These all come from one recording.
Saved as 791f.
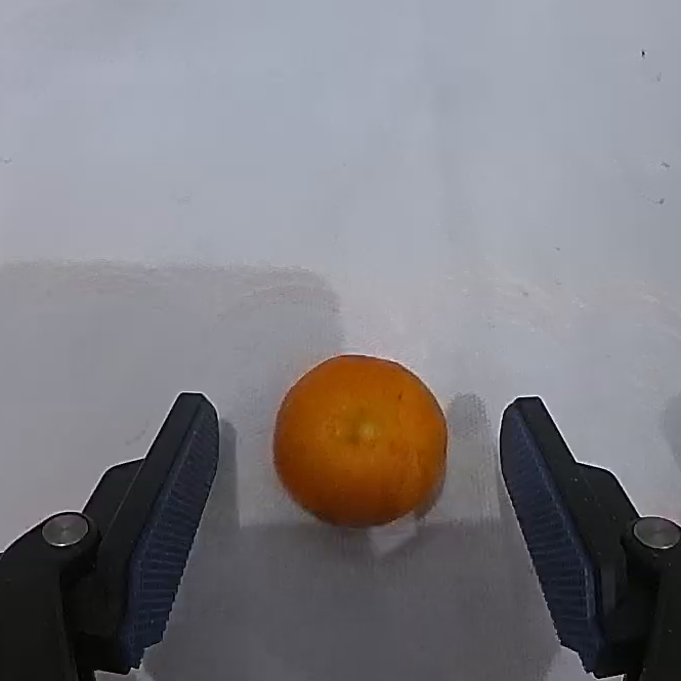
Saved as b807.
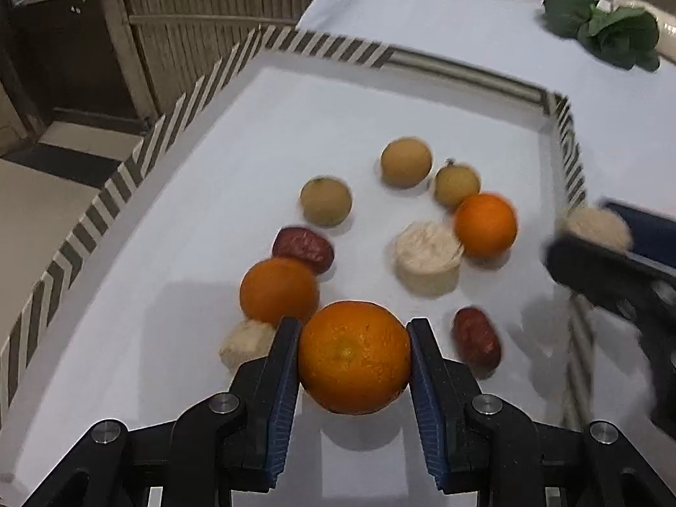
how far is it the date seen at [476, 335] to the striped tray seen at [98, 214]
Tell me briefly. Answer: roughly 17.7 centimeters
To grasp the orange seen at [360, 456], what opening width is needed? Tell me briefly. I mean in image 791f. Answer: I'd estimate 3.2 centimeters.
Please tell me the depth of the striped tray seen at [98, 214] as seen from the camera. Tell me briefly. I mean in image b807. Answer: Estimated at 16.0 centimeters.
